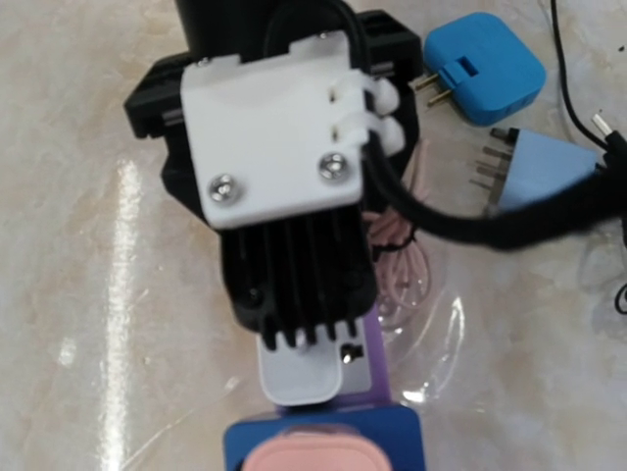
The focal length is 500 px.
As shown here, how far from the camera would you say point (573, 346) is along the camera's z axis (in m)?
0.231

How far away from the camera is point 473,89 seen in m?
0.264

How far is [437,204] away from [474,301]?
0.179 feet

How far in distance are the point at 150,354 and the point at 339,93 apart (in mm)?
174

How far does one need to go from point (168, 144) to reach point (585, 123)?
24.0cm

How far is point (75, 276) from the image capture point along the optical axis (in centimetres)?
25.4

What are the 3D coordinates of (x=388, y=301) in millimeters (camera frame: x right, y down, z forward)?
(39, 32, 240)

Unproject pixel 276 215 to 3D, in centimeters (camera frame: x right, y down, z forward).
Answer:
(-0.7, -0.4, 10.9)

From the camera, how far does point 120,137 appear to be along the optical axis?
0.281 metres

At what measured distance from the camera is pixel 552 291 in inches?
9.49

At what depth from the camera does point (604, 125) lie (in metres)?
0.236

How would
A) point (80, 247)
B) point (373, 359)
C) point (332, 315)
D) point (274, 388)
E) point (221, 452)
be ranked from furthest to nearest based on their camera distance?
point (80, 247)
point (221, 452)
point (373, 359)
point (274, 388)
point (332, 315)

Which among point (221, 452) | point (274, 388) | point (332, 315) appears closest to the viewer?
point (332, 315)

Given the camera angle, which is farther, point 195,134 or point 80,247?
point 80,247

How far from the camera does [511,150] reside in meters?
0.268

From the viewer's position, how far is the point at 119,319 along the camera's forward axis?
0.246 meters

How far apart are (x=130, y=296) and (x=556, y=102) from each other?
26.8cm

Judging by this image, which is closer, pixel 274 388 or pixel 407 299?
pixel 274 388

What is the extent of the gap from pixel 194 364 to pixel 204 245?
2.40 inches

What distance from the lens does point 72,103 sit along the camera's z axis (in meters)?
0.292

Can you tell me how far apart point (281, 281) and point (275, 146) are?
0.031m

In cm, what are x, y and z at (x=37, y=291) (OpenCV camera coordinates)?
(-14.8, 3.1, 25.2)

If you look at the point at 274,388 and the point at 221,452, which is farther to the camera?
the point at 221,452
